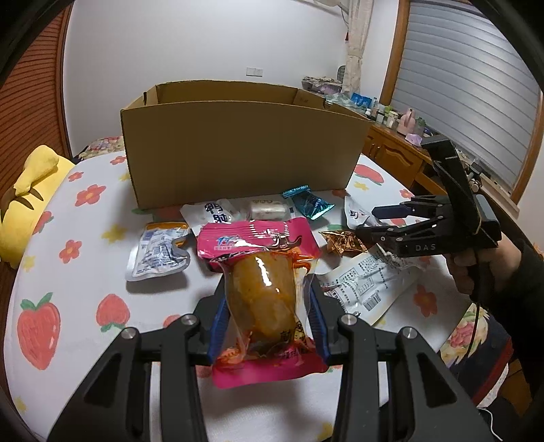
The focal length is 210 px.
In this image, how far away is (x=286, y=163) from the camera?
24.8 centimetres

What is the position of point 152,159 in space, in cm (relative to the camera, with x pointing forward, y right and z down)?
(18.0, -11.9, -6.7)

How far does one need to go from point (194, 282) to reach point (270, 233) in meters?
0.082

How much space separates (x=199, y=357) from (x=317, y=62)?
2.567m

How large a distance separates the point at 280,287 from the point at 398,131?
1803mm

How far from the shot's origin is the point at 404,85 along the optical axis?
1.295m

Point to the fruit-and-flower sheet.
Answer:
(74, 282)

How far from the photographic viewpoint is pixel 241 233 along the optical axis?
139mm

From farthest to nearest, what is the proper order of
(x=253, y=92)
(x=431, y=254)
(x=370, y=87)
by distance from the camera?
(x=370, y=87) > (x=253, y=92) > (x=431, y=254)

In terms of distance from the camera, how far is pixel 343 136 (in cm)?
24.4

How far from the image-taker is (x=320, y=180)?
0.292 metres

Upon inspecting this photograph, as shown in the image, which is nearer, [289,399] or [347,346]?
[347,346]

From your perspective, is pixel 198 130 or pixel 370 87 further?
pixel 370 87

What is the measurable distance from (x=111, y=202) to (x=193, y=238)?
5.50 inches

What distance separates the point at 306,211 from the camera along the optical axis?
25.2 centimetres

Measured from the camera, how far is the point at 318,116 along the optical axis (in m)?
0.211

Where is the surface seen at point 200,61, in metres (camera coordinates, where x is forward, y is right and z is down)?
(1.392, -0.639, -1.500)

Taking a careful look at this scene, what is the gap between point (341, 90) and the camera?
1.779m
